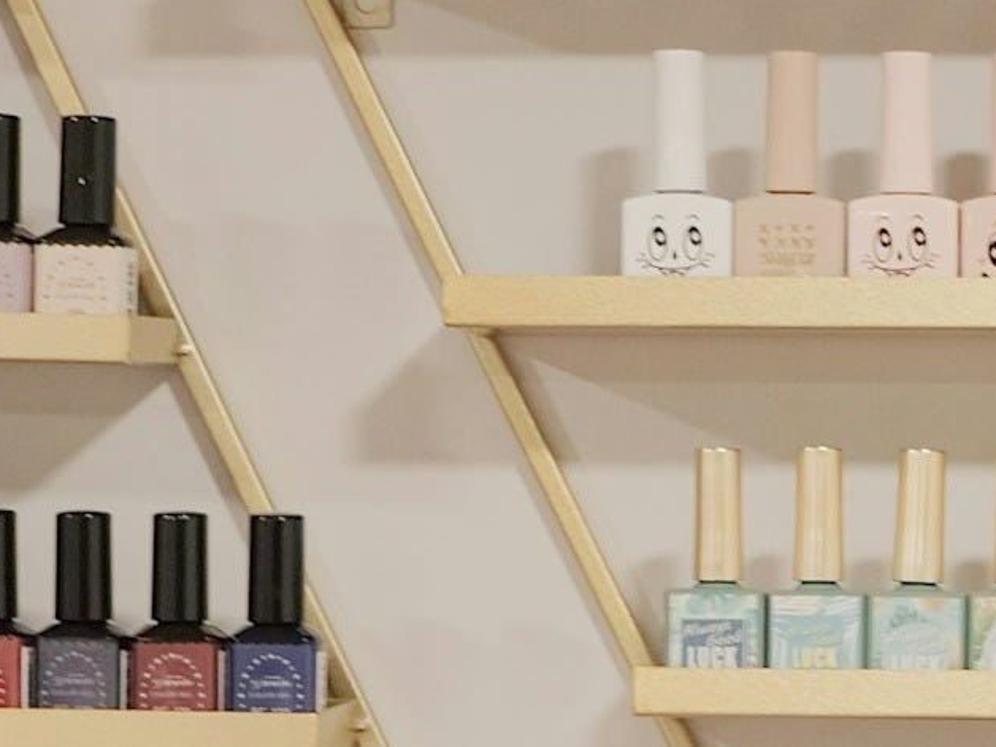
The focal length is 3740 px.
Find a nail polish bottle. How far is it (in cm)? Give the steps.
Pixel: (819, 578)
Endpoints: (815, 666), (820, 448)
Size in pixels = sqrt((820 - 815)**2 + (666 - 448)**2) = 218 px
Actual size ~ 8.0 cm
Distance from the camera = focal length * actual size / size in pixels = 3740 * 8.0 / 218 = 137.2 cm
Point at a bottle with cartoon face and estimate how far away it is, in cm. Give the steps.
Pixel: (904, 189)
Endpoints: (901, 278), (907, 54)
Size in pixels = sqrt((907 - 901)**2 + (278 - 54)**2) = 224 px
Actual size ~ 8.3 cm
Distance from the camera = focal length * actual size / size in pixels = 3740 * 8.3 / 224 = 138.6 cm
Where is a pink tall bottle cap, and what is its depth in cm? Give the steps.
Pixel: (906, 124)
Endpoints: (904, 53), (906, 192)
Size in pixels = sqrt((906 - 904)**2 + (192 - 53)**2) = 139 px
Actual size ~ 5.2 cm
Distance from the camera = focal length * actual size / size in pixels = 3740 * 5.2 / 139 = 139.9 cm
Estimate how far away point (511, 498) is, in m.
1.48
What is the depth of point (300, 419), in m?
1.49
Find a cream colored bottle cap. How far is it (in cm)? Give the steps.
Pixel: (792, 124)
Endpoints: (790, 192), (793, 53)
Size in pixels = sqrt((793 - 790)**2 + (192 - 53)**2) = 139 px
Actual size ~ 5.2 cm
Distance from the camera = focal length * actual size / size in pixels = 3740 * 5.2 / 139 = 139.9 cm
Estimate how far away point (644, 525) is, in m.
1.48
